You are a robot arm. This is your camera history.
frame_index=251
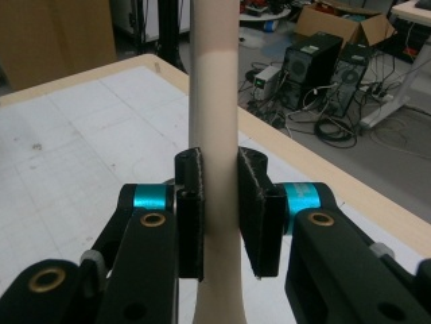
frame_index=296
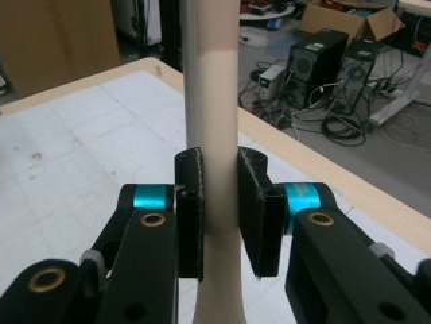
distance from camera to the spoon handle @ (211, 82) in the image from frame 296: 0.10 metres
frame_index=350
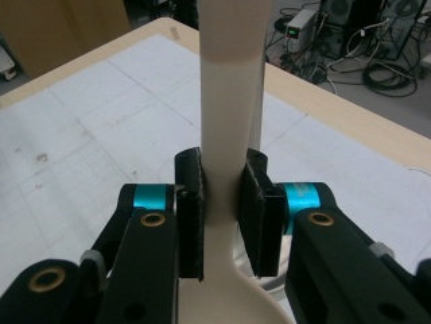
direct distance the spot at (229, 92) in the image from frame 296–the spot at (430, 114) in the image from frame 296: 2.22 metres
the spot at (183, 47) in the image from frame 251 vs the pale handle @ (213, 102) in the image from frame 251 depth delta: 2.41 metres
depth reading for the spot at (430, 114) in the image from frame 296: 1.88 metres
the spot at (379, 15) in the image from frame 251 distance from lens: 2.44 metres
